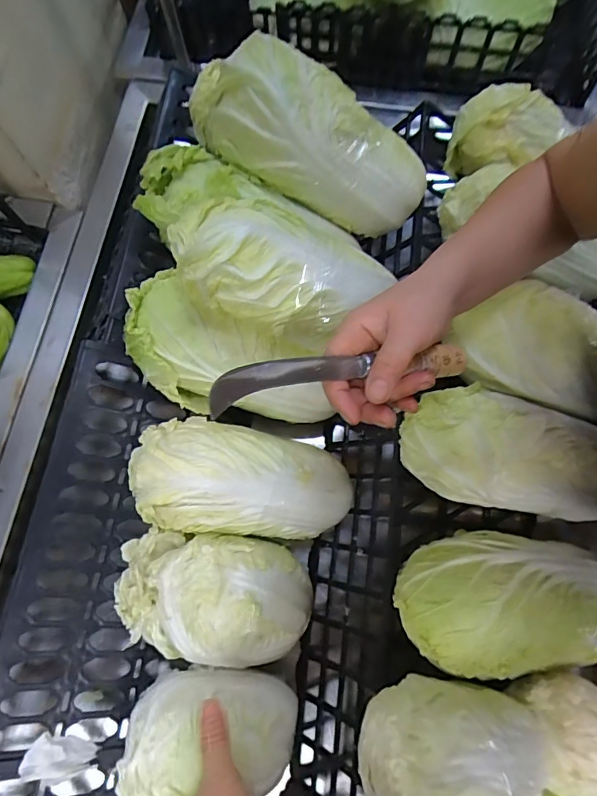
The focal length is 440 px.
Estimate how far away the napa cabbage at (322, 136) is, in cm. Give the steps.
Edge pixels: (202, 70), (421, 200)
True size across the view ~ 26.4 cm
Apparent size = sqrt((421 - 202)**2 + (200 - 70)**2) = 255 px
Depth = focal length * true size / apparent size = 440 * 26.4 / 255 = 45.6 cm
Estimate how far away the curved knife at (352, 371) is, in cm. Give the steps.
Edge pixels: (208, 396), (461, 350)
True size across the view ~ 17.1 cm
Apparent size = sqrt((461 - 208)**2 + (396 - 350)**2) = 257 px
Depth = focal length * true size / apparent size = 440 * 17.1 / 257 = 29.3 cm
